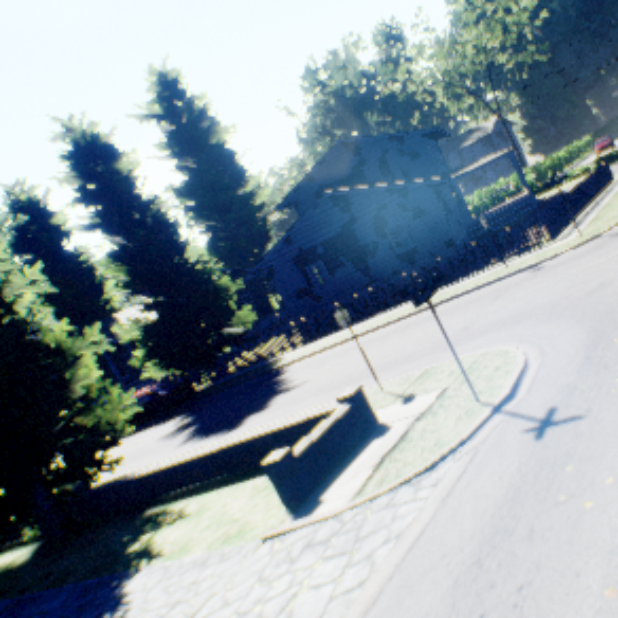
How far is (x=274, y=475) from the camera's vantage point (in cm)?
1236

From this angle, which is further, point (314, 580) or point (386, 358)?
point (386, 358)

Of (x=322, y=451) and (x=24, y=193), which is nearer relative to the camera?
(x=322, y=451)

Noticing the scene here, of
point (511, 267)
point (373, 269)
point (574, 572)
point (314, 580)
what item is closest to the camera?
point (574, 572)

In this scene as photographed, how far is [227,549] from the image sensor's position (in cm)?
1230

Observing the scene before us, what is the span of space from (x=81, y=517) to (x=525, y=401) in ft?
47.5

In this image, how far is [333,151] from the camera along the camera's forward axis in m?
46.8

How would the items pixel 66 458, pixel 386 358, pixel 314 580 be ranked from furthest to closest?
pixel 386 358 > pixel 66 458 > pixel 314 580

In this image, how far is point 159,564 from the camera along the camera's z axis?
13.6 meters

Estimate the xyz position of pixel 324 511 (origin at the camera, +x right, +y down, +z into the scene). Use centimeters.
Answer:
(33, 321, 1116)

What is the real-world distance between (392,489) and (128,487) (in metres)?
10.7

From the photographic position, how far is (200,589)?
1123 cm

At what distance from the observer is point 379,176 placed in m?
46.2

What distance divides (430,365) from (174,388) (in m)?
20.0

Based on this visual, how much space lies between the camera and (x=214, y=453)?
56.0 ft

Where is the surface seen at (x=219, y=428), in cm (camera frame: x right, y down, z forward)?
(-283, 404, 2457)

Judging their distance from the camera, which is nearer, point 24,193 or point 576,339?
point 576,339

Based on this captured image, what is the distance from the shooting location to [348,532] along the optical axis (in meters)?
9.98

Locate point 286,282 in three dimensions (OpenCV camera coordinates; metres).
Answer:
(-0.98, -1.52, 39.02)

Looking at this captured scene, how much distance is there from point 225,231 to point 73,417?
147ft

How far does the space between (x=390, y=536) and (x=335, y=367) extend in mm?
15345

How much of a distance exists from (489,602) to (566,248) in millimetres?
18621

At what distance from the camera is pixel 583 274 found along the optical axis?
18.0 meters
